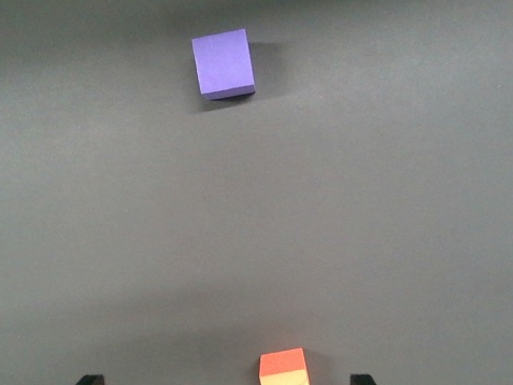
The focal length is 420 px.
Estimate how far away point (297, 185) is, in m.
0.541
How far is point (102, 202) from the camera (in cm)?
56.3
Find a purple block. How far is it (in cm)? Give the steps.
Location: (221, 55)
Edge pixels: (218, 33), (229, 95)
Apparent size = sqrt((229 - 218)^2 + (95 - 33)^2) = 63 px
Physical size ≈ 6.7 cm
Depth = focal length * physical size / apparent size = 420 * 6.7 / 63 = 44.7 cm
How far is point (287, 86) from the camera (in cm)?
51.7
